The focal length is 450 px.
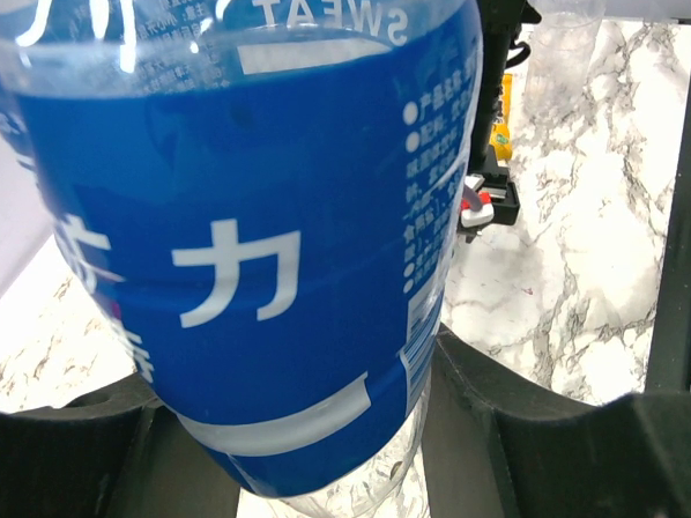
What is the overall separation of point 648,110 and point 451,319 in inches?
13.30

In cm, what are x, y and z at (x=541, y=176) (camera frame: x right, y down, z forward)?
(21.5, -9.0, 48.9)

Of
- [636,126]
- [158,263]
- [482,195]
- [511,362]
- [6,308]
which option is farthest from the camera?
[6,308]

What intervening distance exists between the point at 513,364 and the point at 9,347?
562 mm

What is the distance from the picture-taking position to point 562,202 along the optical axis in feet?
1.53

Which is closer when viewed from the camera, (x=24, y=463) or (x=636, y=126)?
(x=24, y=463)

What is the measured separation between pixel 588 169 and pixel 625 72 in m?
0.16

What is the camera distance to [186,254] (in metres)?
0.05

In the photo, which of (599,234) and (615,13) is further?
(615,13)

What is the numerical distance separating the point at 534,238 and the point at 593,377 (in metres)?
0.14

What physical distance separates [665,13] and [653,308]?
458mm

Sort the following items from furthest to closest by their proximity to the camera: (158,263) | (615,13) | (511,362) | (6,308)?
1. (615,13)
2. (6,308)
3. (511,362)
4. (158,263)

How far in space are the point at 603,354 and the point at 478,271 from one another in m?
0.13

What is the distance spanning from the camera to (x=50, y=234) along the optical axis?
2.029ft

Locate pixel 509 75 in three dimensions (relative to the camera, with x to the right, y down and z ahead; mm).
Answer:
(207, -232, 565)

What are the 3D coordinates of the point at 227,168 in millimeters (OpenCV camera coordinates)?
(-12, -9, 47)

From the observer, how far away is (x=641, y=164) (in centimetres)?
46.9

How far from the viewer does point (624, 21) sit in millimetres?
575

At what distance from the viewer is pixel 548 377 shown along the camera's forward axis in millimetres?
390

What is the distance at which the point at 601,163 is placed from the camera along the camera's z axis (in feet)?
1.58

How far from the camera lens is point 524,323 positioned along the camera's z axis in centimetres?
41.8

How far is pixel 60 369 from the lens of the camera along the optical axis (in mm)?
505
